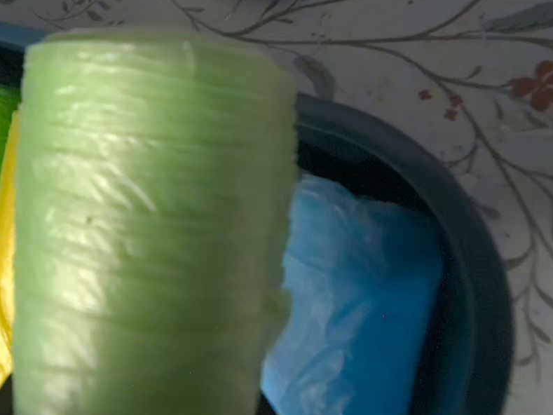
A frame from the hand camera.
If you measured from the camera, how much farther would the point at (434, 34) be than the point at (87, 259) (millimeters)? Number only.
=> 130
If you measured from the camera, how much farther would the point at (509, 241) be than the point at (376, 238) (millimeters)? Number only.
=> 38
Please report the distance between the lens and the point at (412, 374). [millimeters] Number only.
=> 170
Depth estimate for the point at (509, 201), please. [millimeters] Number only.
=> 194
